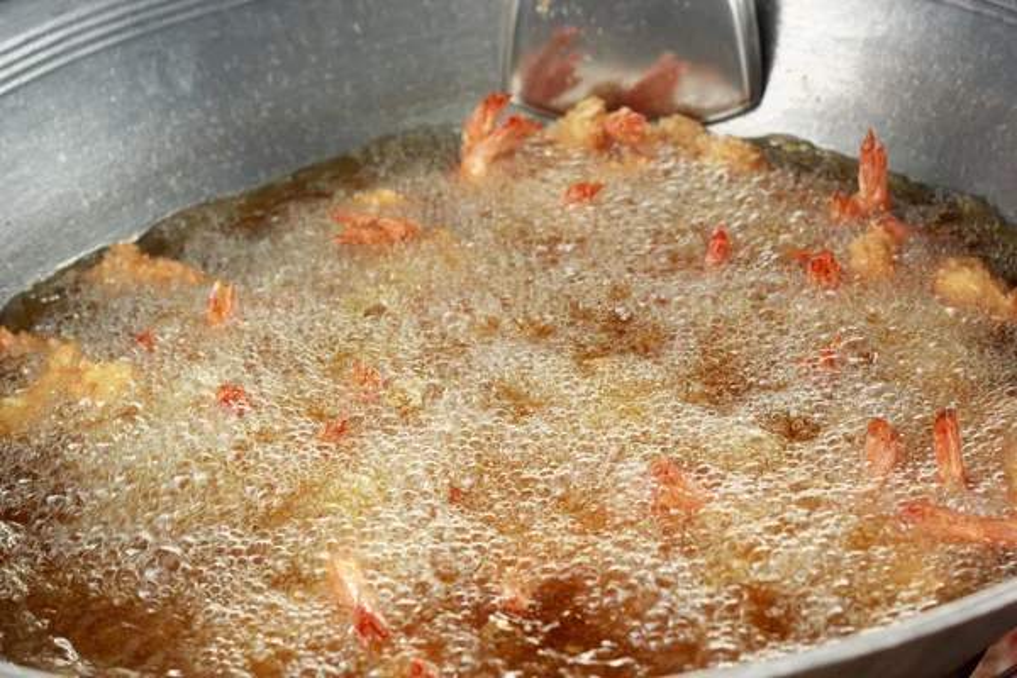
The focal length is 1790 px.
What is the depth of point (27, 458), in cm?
82.4
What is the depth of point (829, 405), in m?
0.826
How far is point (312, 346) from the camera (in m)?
0.877
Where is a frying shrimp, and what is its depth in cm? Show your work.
Pixel: (139, 270)
Edges: (92, 266), (204, 275)
Span in pixels = sqrt((204 - 92)^2 + (275 - 266)^2) = 112 px
True span: about 5.8 cm
Distance from the camera = focal length * true span / span in pixels = 1790 * 5.8 / 112 = 92.7 cm
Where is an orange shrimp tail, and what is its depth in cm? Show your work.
Pixel: (958, 524)
Edges: (899, 514), (1016, 536)
Span in pixels = sqrt((1016 - 899)^2 + (536 - 514)^2) = 119 px
True span: about 5.0 cm
Distance from the camera = focal length * true span / span in pixels = 1790 * 5.0 / 119 = 75.2 cm
